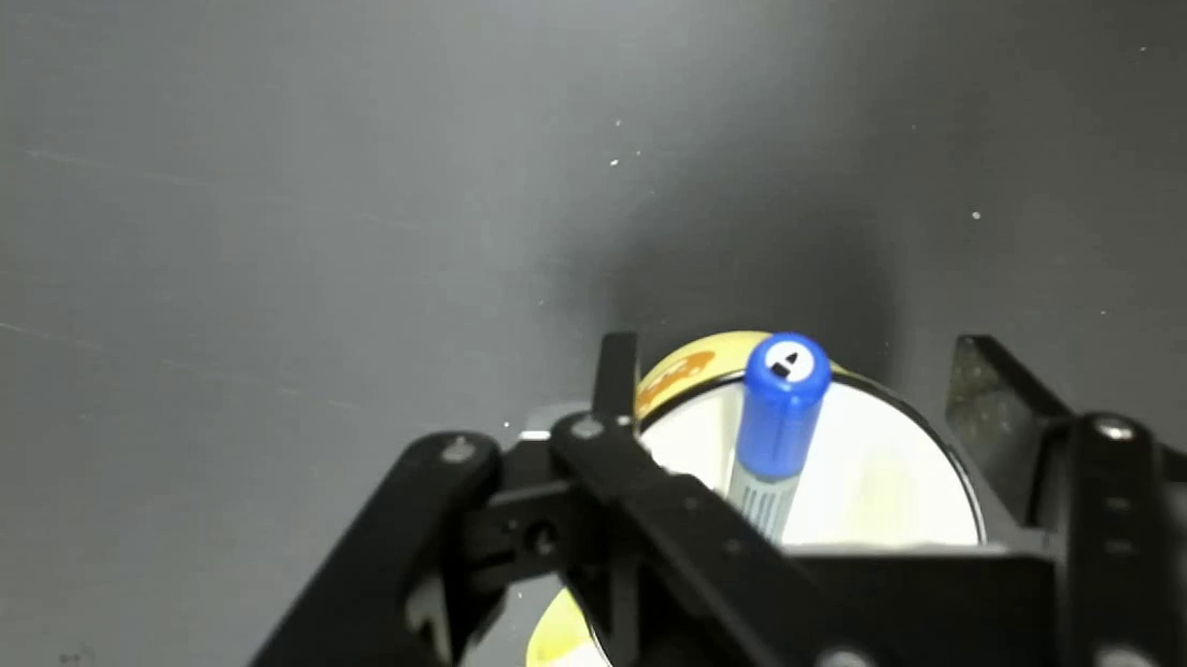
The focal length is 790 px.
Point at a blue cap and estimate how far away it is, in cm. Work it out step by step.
Pixel: (789, 364)
Opposite edges: (745, 394), (817, 417)
Apparent size = √((817 − 745)² + (417 − 394)²) = 76 px
Real size ≈ 1.6 cm
Depth = focal length × real size ÷ apparent size = 790 × 1.6 ÷ 76 = 16.6 cm
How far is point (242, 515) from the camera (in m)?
0.276
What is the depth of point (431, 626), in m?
0.090
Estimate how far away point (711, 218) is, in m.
0.267
